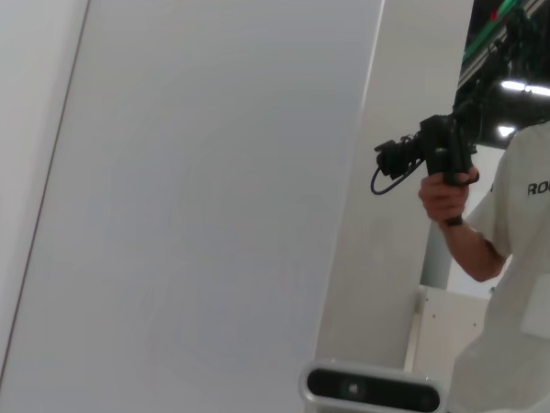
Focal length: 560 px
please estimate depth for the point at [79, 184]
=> Depth: 740 millimeters.
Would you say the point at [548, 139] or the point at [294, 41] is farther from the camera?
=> It would be the point at [548, 139].
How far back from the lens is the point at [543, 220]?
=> Somewhere near 994 millimeters.
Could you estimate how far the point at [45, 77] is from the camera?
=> Estimated at 694 millimeters.
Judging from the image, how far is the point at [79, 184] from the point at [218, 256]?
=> 207 millimeters
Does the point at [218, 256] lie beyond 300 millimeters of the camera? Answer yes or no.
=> Yes
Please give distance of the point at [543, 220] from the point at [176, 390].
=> Close to 689 millimeters.
